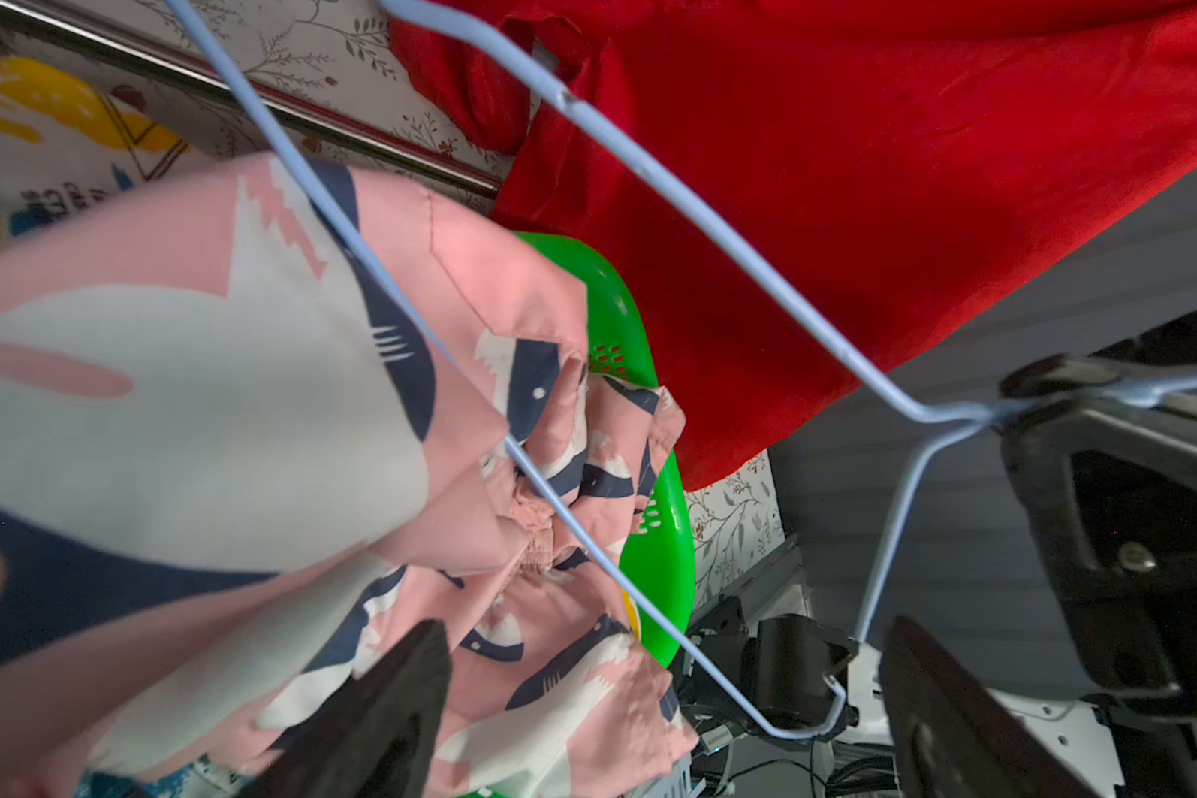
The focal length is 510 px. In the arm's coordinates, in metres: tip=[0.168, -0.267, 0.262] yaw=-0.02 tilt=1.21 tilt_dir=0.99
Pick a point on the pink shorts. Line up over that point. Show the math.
Pink shorts: at (254, 391)
Going straight down, the gripper lands at: (353, 631)
Offset right in the image ≈ -0.060 m
Offset up in the image ≈ 0.041 m
Image right, in the arm's axes = (cos(yaw), sin(yaw)) = (cos(-0.02), sin(-0.02)) = (1.000, -0.020)
Image up, in the arm's axes = (-sin(yaw), cos(yaw)) = (0.020, 1.000)
Move = offset right * image right + offset up * image up = -0.060 * (1.000, -0.020) + 0.041 * (0.020, 1.000) = (-0.059, 0.042) m
Target = tip + move = (0.168, -0.267) + (-0.059, 0.042) = (0.109, -0.225) m
Distance to move = sqrt((-0.059)^2 + 0.042^2) = 0.072 m
Lined up to begin with (within 0.02 m)? 0.072 >= 0.02, so no
